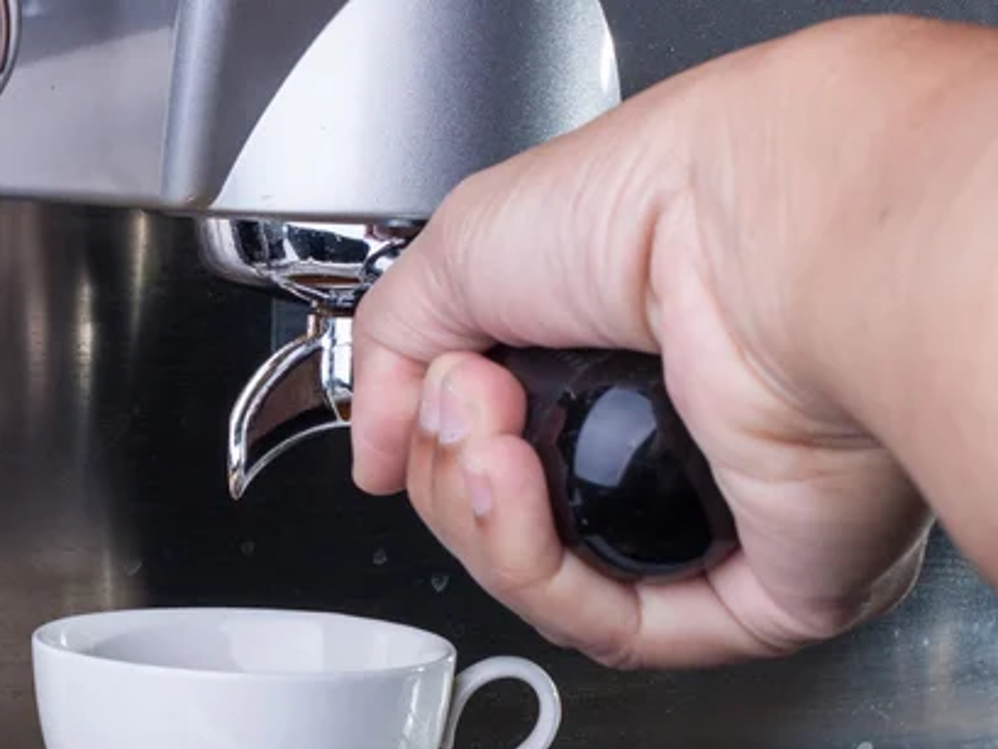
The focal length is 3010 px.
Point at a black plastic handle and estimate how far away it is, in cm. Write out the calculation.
Position in the image: (621, 464)
Endpoints: (542, 350), (694, 572)
Size in the image = √((694 - 542)² + (572 - 350)²) = 269 px
Physical size ≈ 4.3 cm
Distance from the camera = focal length × physical size / size in the image = 3010 × 4.3 / 269 = 48.1 cm
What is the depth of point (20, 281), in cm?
78.4
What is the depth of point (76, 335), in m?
0.790
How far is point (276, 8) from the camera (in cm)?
60.9
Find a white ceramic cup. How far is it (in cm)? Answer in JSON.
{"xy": [257, 747], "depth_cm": 65.3}
